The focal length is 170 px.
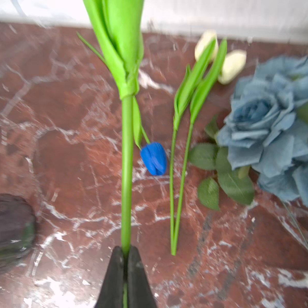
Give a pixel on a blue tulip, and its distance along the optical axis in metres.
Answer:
(153, 158), 0.246 metres

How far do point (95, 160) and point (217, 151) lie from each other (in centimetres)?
18.2

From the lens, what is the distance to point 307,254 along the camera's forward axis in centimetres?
25.6

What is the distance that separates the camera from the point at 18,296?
221 mm

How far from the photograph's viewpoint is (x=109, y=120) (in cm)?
29.1

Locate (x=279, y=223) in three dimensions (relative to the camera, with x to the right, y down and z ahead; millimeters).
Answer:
(161, 86, 263)

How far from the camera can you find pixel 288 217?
0.27m

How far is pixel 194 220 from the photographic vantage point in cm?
25.9

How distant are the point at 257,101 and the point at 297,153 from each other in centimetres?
5.9

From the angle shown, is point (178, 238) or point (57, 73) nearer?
point (178, 238)

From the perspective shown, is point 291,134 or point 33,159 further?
point 33,159

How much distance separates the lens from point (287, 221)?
0.867 ft

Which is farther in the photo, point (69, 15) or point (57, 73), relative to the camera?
point (69, 15)

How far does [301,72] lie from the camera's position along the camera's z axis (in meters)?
0.21

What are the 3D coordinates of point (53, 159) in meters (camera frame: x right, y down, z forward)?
(-0.174, 0.008, 0.271)

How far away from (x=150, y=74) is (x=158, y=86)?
0.03m

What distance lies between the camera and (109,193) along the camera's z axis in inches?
10.31

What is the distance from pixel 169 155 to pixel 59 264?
224mm
